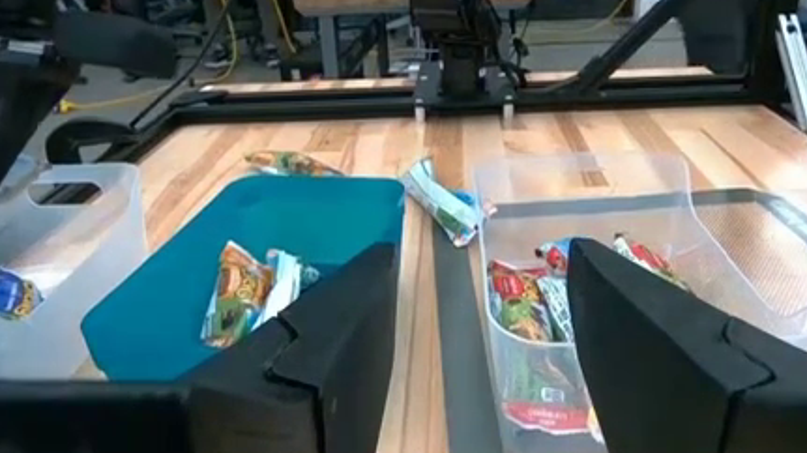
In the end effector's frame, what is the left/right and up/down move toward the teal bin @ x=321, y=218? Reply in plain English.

Move the gripper 9.1 cm left and 13.0 cm down.

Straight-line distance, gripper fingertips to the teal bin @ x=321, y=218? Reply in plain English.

Distance is 34.1 cm.

